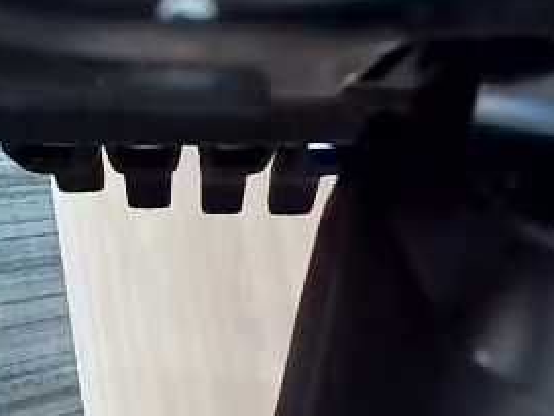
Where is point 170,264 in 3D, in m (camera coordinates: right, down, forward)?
(-0.104, 0.055, 0.582)

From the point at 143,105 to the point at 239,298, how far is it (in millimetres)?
566

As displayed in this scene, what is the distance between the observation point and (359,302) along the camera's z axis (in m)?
0.056

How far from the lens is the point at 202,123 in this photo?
7.6 centimetres

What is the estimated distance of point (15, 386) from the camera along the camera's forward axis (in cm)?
54.7

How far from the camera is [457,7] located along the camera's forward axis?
2.03 inches

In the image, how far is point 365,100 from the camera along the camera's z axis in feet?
0.227

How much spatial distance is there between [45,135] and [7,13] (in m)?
0.037

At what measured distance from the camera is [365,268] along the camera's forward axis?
56mm

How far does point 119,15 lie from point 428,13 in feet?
0.082

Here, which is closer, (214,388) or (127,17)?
(127,17)

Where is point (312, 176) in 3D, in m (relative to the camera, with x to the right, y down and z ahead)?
(0.007, -0.006, 0.129)

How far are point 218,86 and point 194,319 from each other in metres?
0.548

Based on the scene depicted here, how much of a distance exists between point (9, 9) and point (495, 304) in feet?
0.146

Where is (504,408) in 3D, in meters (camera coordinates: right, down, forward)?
(0.017, 0.015, 0.048)

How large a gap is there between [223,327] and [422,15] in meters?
0.574

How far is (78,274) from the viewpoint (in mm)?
555

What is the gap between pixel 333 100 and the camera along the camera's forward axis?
6.9cm

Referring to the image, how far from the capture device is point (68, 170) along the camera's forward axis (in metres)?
0.131

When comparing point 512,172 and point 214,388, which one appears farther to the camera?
point 214,388
